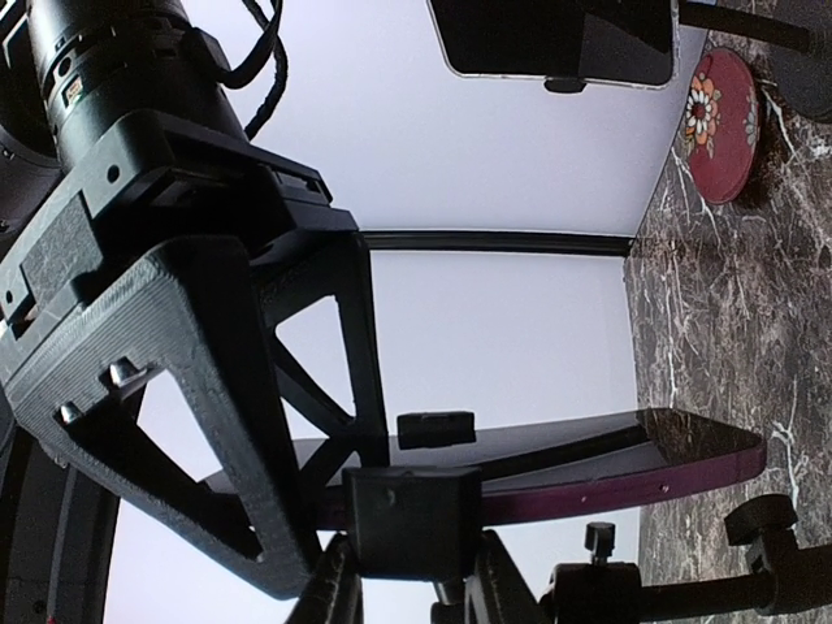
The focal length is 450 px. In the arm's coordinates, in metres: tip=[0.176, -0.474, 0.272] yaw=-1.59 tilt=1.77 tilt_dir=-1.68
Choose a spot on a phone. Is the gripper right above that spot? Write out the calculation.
Phone: pixel (624, 471)
Where the gripper would land: right of the picture
Gap right in the picture ≈ 0.011 m (measured in the arm's xy plane; from this camera angle, the point appears left of the landing spot)
Gap up in the picture ≈ -0.018 m
Picture right, in the arm's axes = (cos(yaw), sin(yaw)) = (cos(-1.59), sin(-1.59)) = (-0.019, -1.000)
Picture up, in the arm's axes = (-sin(yaw), cos(yaw)) = (1.000, -0.019)
Move = gap right × picture right + gap up × picture up = 0.011 × (-0.019, -1.000) + (-0.018) × (1.000, -0.019) = (-0.018, -0.011) m
Goal = tip + move = (0.176, -0.474) + (-0.018, -0.011) = (0.158, -0.485) m
Length of the move = √((-0.018)² + (-0.011)²) = 0.021 m
Lined up (within 0.02 m)? 0.021 ≥ 0.02, so no
